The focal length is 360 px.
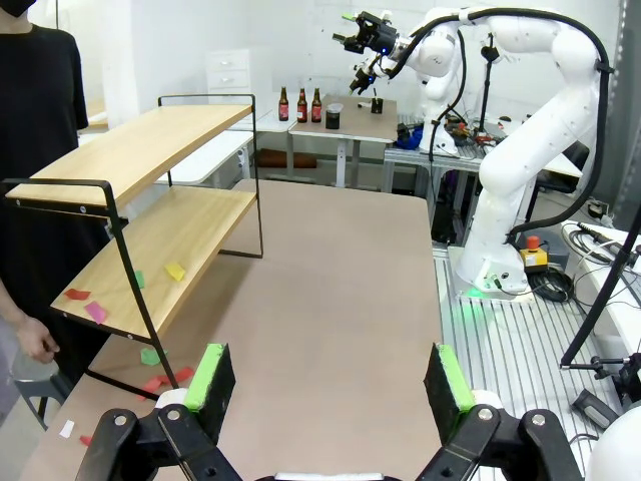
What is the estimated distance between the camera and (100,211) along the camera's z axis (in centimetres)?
30.1

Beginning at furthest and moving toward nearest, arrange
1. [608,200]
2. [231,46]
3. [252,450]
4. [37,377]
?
[608,200] → [231,46] → [37,377] → [252,450]

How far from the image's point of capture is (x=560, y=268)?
1.041 metres

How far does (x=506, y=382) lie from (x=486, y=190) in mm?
470

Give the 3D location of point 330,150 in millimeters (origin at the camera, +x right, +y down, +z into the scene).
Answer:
(40, -1010, 3738)

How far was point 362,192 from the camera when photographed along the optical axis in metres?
1.111

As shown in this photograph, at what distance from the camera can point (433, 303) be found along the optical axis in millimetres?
707

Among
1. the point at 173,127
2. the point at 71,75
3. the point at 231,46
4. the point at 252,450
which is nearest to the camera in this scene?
the point at 252,450

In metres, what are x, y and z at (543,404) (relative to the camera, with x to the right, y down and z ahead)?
(0.470, 0.341, 0.637)

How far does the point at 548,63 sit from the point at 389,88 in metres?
1.705

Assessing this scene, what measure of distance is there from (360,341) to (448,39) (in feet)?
2.833

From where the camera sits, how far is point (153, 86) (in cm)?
182.3

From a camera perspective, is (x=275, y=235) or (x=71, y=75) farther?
(x=275, y=235)

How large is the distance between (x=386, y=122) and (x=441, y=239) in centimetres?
83.1

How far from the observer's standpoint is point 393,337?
62.9 centimetres

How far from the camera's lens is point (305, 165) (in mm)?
3556

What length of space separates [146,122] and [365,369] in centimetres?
54.5

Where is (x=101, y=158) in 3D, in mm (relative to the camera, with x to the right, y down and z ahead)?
(-288, -113, 396)

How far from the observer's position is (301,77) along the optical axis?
3.322 meters

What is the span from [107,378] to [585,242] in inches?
51.83

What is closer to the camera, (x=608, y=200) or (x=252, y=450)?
(x=252, y=450)

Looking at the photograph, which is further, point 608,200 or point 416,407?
point 608,200

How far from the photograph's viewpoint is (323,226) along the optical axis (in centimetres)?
93.1
